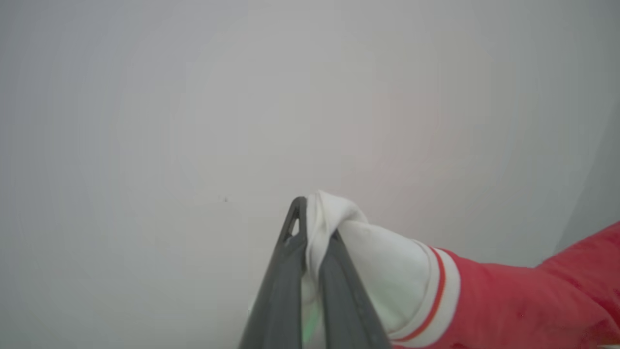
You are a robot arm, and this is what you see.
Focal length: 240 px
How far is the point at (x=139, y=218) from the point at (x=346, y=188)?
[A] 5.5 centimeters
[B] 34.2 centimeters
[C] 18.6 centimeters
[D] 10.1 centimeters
[B]

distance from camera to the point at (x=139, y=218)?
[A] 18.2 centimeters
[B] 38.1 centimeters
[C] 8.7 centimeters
[B]

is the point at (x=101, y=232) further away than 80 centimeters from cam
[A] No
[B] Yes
[A]

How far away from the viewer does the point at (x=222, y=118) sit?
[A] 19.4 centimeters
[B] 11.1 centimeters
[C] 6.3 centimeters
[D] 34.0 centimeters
[D]

